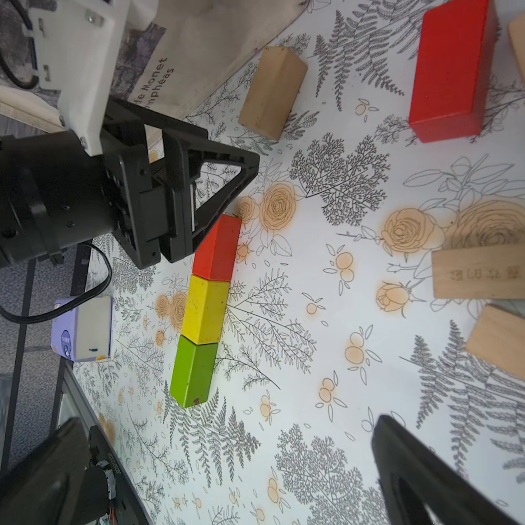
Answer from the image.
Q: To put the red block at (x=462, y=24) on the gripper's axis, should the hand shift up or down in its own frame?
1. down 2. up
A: 2. up
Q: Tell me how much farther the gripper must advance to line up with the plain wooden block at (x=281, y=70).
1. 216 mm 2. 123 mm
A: 1. 216 mm
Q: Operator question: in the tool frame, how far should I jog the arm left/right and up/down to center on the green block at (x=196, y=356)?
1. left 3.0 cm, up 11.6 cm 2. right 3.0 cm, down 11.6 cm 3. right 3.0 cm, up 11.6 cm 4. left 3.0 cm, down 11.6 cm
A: 4. left 3.0 cm, down 11.6 cm
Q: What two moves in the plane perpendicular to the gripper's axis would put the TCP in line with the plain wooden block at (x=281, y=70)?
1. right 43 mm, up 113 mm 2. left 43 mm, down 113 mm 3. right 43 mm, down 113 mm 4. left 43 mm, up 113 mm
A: 1. right 43 mm, up 113 mm
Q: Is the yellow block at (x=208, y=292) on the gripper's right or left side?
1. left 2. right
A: 1. left
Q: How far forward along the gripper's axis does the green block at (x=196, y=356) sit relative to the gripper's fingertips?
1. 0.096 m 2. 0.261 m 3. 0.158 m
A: 3. 0.158 m
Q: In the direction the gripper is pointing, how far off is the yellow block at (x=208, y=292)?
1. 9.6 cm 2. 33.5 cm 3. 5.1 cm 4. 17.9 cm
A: 4. 17.9 cm
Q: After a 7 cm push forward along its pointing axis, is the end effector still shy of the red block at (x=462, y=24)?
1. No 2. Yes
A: 2. Yes
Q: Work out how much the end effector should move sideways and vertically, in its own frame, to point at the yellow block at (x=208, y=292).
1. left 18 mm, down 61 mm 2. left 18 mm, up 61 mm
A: 1. left 18 mm, down 61 mm
